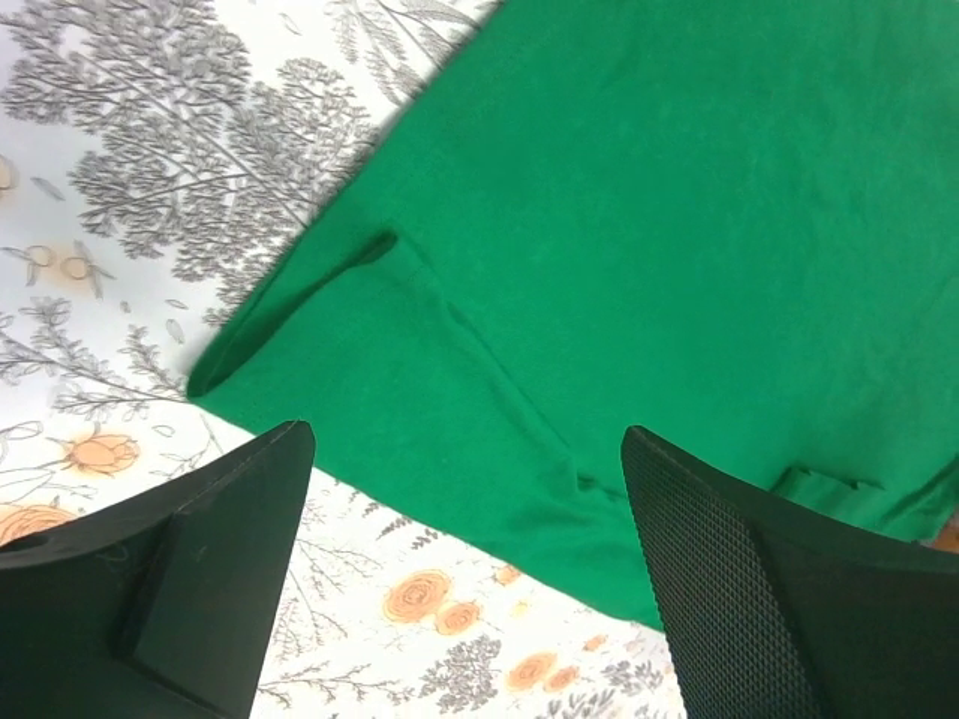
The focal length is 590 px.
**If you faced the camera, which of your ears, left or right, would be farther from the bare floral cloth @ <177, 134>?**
left

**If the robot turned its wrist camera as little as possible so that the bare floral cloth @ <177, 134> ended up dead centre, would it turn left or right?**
left

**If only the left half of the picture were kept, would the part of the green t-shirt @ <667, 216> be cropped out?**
yes

